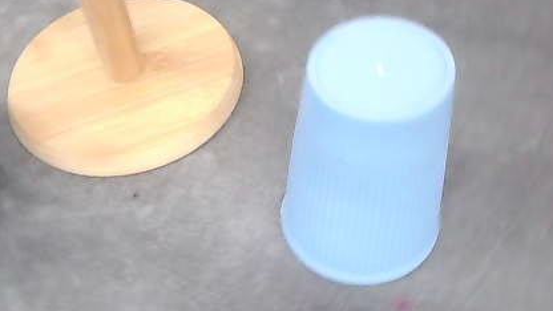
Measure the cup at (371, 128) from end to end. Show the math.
Actual size ≈ 12.5 cm
Endpoints: (352, 282), (385, 17)
Apparent size = sqrt((385 - 352)^2 + (282 - 17)^2) = 267 px
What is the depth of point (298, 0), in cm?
42.3
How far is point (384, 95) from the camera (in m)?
0.229
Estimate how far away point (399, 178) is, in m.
0.248
